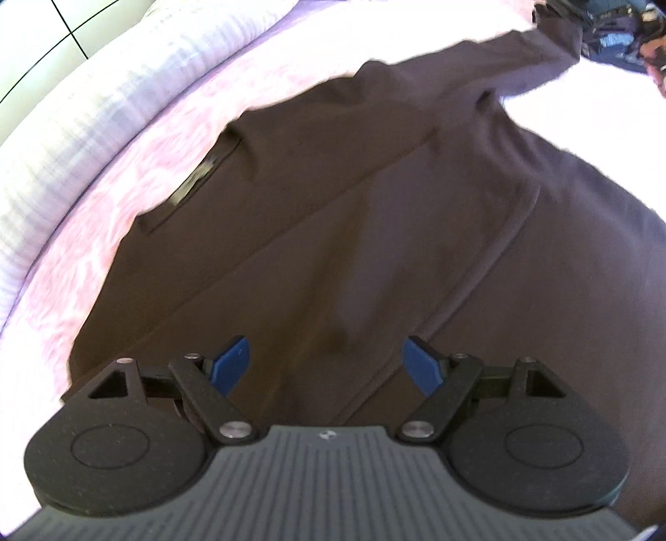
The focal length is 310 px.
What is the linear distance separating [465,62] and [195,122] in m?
0.354

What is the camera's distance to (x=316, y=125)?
274 millimetres

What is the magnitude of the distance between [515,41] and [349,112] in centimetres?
33.2

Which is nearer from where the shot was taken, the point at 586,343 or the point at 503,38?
the point at 586,343

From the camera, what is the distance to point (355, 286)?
189 mm

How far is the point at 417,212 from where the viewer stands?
0.214 meters

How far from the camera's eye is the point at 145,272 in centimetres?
24.5

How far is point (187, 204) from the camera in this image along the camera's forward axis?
0.908 feet

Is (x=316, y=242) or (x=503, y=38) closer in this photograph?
(x=316, y=242)

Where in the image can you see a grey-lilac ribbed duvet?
(70,120)

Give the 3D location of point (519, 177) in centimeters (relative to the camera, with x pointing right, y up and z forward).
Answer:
(14.8, 7.2, 20.1)

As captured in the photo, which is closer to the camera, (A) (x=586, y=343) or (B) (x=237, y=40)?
(A) (x=586, y=343)

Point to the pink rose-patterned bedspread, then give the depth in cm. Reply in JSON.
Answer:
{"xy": [137, 174], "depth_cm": 32.3}

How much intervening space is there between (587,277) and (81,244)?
0.503m

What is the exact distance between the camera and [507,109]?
253 mm

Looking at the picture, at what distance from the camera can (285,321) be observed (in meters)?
0.196

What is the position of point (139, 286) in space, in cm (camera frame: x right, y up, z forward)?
(-16.7, -1.4, 23.9)

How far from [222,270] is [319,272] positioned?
2.97 inches

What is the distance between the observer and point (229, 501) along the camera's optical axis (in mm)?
41
